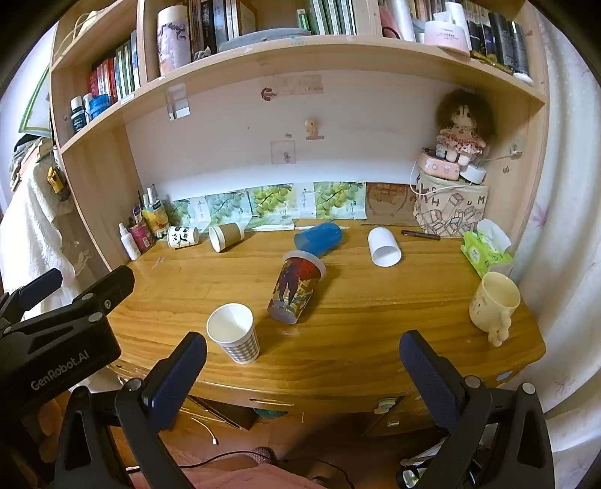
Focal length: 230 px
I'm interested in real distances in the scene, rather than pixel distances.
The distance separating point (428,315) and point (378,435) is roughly 70.1 centimeters.
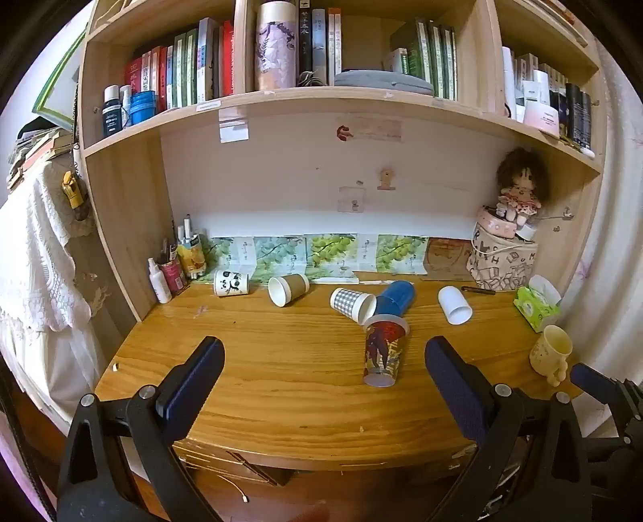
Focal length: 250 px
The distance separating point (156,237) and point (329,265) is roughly 51.9 centimeters.
